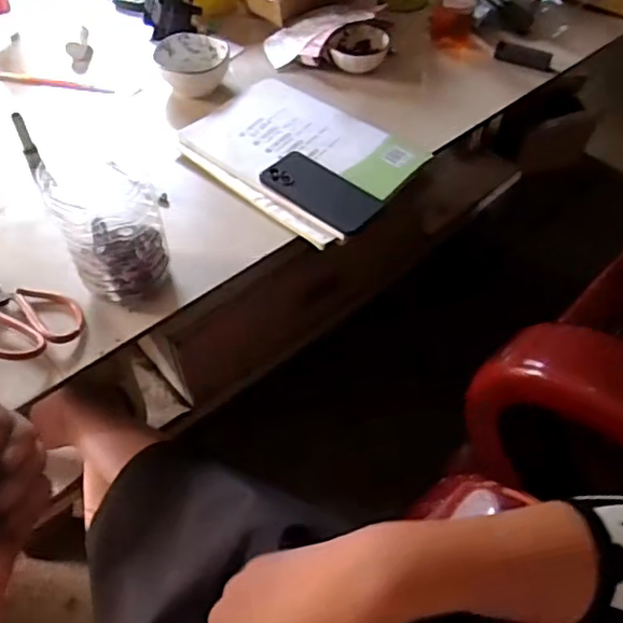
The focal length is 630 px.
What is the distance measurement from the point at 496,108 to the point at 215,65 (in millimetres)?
427

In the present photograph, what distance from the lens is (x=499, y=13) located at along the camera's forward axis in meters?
1.05

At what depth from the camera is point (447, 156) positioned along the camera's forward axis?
1.35 m

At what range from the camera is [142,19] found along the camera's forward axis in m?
1.05

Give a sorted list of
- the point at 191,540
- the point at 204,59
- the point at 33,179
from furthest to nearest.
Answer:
the point at 204,59 > the point at 33,179 > the point at 191,540

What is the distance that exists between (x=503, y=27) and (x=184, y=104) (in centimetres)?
54.9

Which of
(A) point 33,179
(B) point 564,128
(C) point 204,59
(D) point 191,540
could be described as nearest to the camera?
(D) point 191,540

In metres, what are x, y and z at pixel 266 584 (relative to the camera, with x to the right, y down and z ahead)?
(-0.022, 0.136, 0.310)

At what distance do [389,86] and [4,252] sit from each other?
0.60m

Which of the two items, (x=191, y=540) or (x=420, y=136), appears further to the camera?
(x=420, y=136)

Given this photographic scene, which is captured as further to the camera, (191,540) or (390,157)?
(390,157)

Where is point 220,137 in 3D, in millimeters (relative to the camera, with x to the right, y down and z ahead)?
(-126, -242, 873)

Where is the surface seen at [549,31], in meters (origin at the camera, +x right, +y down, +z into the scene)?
(0.405, -0.476, 1.065)

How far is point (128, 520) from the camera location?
661 millimetres

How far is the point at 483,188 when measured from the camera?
1331 millimetres

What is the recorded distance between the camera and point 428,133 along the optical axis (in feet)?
2.91

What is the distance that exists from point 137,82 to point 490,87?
0.54 metres

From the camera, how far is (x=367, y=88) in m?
0.96

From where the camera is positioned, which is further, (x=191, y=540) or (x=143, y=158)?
(x=143, y=158)

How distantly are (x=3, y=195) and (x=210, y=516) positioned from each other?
515 millimetres

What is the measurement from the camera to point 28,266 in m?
0.74

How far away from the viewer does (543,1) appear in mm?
1060

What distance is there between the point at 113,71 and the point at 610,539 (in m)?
0.95
